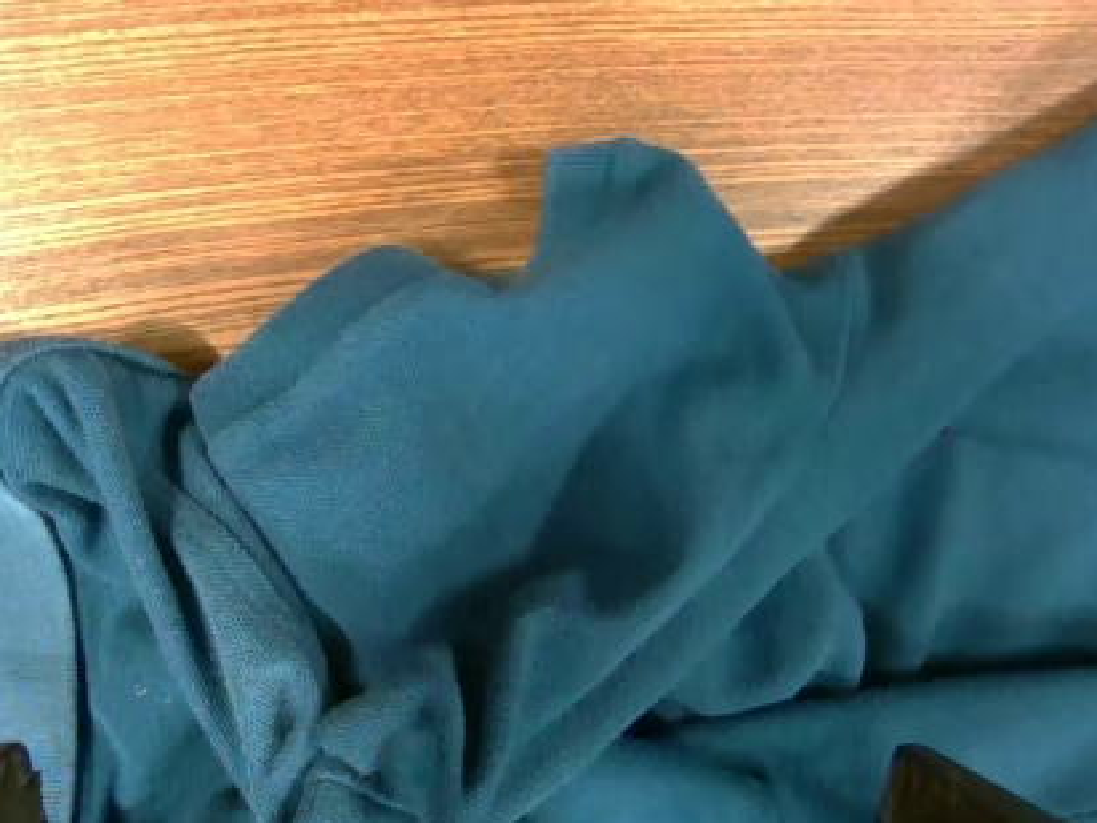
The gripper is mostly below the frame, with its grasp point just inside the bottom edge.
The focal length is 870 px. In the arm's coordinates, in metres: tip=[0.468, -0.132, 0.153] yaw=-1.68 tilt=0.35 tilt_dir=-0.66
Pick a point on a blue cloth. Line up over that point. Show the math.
Blue cloth: pixel (469, 613)
Going straight down, the gripper lands at: (376, 558)
Error right in the image: about 0.023 m
Error up in the image: about -0.016 m
Image right, in the arm's axes = (cos(yaw), sin(yaw)) = (cos(-1.68), sin(-1.68)) = (-0.109, -0.994)
Image up, in the arm's axes = (-sin(yaw), cos(yaw)) = (0.994, -0.109)
Move = error right * image right + error up * image up = 0.023 * (-0.109, -0.994) + (-0.016) * (0.994, -0.109) = (-0.018, -0.021) m
New position = tip + move = (0.468, -0.132) + (-0.018, -0.021) = (0.450, -0.153) m
Distance to move = sqrt((-0.018)^2 + (-0.021)^2) = 0.028 m
Already lined up (within 0.02 m)? 0.028 >= 0.02, so no
